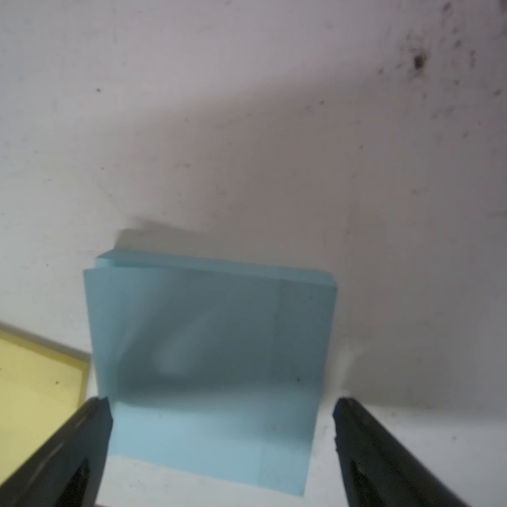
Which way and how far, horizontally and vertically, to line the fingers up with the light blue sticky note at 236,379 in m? 0.007 right, 0.008 up
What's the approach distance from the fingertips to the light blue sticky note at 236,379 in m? 0.006
